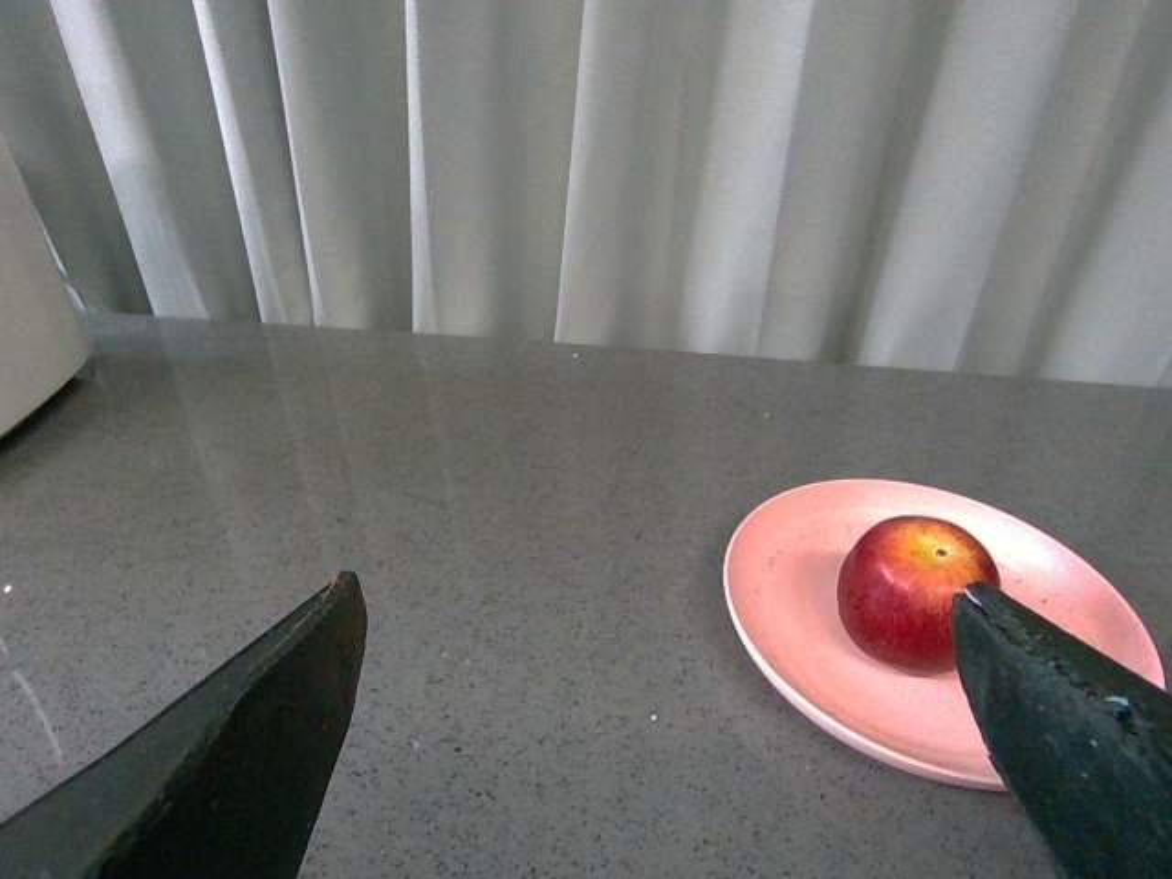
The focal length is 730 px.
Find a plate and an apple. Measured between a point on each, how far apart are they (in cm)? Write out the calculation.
Plate: pixel (788, 627), depth ≈ 41.1 cm
Apple: pixel (905, 568), depth ≈ 36.2 cm
Difference in the image plane ≈ 6.1 cm
Depth difference = 41.1 − 36.2 = 4.9 cm
Straight-line distance = √(difference in the image plane² + depth difference²) = √(6.1² + 4.9²) = 7.8 cm
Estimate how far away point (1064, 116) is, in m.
0.593
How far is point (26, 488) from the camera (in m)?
0.536
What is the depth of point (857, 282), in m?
0.704
